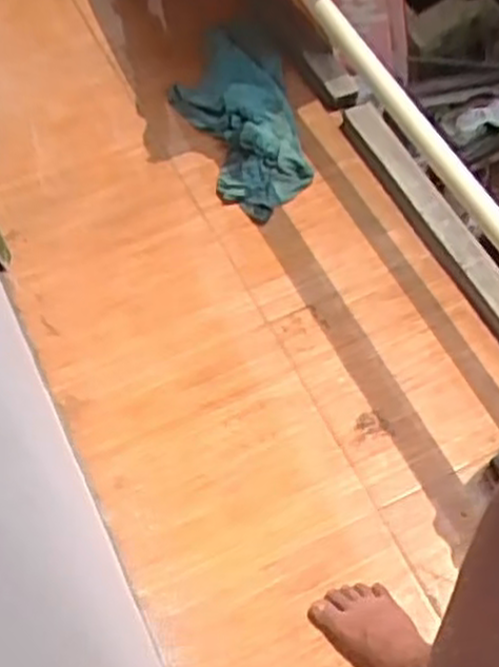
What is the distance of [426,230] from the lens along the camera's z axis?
5.099 feet

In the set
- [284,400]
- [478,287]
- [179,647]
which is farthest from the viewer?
[478,287]

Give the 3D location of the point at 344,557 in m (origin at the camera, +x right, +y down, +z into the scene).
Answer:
(0.145, 0.343, 1.232)

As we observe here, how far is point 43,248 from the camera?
149.7cm

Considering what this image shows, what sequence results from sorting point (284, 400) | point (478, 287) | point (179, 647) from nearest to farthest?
point (179, 647) < point (284, 400) < point (478, 287)

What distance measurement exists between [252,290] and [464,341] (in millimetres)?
388

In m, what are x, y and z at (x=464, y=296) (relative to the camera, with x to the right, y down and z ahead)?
(0.399, -0.069, 1.518)

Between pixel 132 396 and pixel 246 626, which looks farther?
pixel 132 396

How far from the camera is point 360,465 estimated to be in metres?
1.306

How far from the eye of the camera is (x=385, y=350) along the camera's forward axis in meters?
1.417

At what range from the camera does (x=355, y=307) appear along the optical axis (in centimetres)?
147.8

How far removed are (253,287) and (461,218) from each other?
41.5cm

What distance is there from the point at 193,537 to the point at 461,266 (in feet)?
2.371

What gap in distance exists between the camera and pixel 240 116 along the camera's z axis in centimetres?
163.9

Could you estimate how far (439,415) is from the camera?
1.360 metres

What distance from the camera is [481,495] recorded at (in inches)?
50.04

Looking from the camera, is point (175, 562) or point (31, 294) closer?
point (175, 562)

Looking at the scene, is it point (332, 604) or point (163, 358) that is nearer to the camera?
point (332, 604)

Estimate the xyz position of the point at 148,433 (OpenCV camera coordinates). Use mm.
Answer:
(-163, 163, 1336)

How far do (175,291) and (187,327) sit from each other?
76mm

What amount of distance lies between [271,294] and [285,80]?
457 millimetres

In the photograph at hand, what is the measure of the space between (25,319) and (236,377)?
392 mm

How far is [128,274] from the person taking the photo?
1496 mm
